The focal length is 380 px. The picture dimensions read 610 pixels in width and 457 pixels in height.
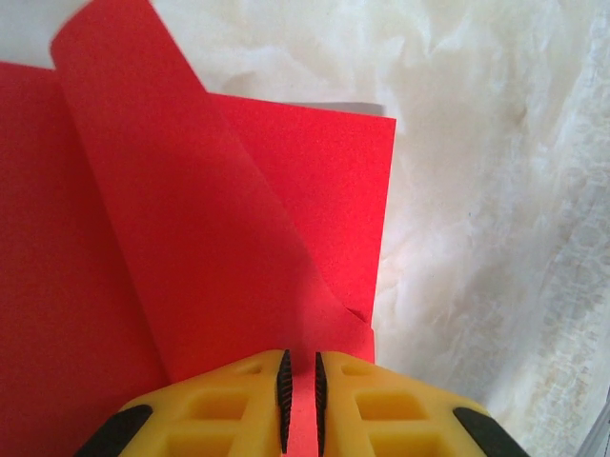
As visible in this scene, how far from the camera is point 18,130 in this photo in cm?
5.3

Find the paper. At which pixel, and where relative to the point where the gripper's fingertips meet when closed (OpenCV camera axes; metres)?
(191, 219), offset (-0.021, -0.037, -0.024)

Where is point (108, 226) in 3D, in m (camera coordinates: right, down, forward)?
(-0.032, -0.001, 0.062)

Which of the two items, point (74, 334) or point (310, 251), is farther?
point (310, 251)

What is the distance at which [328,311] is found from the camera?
99 millimetres

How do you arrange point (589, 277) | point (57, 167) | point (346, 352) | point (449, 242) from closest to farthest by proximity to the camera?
point (57, 167), point (346, 352), point (449, 242), point (589, 277)

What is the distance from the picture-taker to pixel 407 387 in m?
0.070

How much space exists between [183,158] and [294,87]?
0.030 meters

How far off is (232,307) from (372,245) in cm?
4.5

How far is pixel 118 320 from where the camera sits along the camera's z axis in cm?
6.6

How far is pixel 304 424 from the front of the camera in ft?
0.332

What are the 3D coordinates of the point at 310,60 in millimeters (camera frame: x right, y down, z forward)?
(3, -38, 82)

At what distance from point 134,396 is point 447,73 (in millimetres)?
121

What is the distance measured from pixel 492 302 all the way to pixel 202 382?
0.150 m

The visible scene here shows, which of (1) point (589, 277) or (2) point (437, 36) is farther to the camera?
(1) point (589, 277)

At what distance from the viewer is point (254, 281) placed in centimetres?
8.2

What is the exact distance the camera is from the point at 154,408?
0.207 ft

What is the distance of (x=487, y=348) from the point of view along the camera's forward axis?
18.2 centimetres
